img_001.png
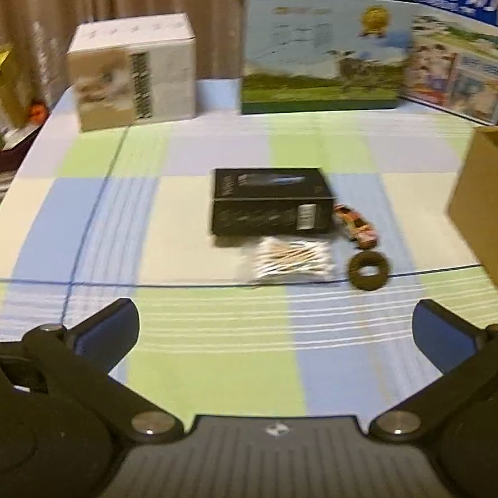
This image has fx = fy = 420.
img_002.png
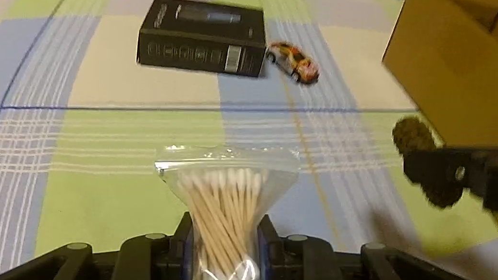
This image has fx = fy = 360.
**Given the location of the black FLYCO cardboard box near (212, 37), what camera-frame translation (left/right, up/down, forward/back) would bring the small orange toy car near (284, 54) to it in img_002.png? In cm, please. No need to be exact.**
8 cm left; 1 cm up; 4 cm back

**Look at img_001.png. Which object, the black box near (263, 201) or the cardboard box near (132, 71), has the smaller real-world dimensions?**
the black box

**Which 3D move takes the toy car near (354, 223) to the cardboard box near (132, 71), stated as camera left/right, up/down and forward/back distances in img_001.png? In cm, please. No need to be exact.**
29 cm left; 21 cm up; 9 cm forward

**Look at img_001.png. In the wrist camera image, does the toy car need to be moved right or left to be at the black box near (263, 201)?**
left

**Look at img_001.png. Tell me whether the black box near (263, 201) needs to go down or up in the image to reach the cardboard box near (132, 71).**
up

